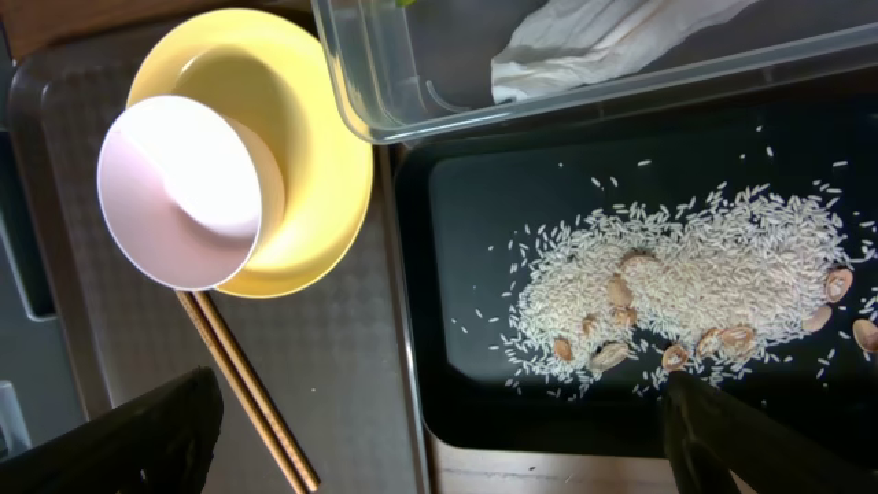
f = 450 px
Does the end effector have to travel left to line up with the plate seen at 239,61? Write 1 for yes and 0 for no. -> 1
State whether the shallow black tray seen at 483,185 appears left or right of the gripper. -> right
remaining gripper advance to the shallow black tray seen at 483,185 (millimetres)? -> 198 millimetres
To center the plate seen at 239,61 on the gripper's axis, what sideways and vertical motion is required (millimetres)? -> left 133 millimetres; up 60 millimetres
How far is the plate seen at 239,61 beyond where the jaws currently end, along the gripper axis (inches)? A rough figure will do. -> 10 inches
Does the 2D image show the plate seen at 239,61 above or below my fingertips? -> above
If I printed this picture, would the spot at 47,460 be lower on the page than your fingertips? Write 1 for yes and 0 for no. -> 1
